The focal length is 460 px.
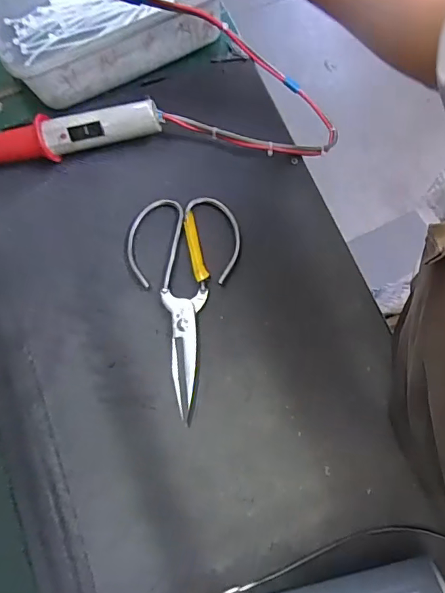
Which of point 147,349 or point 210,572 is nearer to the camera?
point 210,572

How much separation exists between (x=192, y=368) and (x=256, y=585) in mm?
176

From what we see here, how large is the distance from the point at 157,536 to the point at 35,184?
345 mm

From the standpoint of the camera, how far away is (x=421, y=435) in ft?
1.010

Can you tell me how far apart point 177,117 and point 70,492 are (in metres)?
0.352

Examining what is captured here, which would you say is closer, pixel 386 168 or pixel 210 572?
pixel 210 572

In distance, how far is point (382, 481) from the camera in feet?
1.184

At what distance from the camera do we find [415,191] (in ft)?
4.115

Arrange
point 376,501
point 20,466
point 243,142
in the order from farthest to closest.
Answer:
point 243,142 > point 20,466 > point 376,501

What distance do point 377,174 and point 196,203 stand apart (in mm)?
970

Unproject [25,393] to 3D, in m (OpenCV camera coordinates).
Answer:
(-0.166, 0.084, 0.427)

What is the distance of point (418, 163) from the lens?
4.050 feet

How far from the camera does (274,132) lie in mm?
461

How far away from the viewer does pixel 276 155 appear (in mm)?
455

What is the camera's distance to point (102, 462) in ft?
1.317

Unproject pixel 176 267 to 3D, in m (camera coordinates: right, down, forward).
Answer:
(-0.040, -0.028, 0.435)

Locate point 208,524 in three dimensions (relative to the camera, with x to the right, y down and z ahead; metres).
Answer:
(-0.009, 0.184, 0.378)

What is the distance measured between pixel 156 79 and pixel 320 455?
41.9 cm

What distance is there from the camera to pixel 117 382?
419 mm

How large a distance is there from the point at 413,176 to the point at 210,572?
1185 mm

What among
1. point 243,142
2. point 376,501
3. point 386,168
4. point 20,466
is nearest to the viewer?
point 376,501

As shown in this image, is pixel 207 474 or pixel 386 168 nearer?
pixel 207 474

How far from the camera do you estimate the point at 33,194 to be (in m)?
0.478
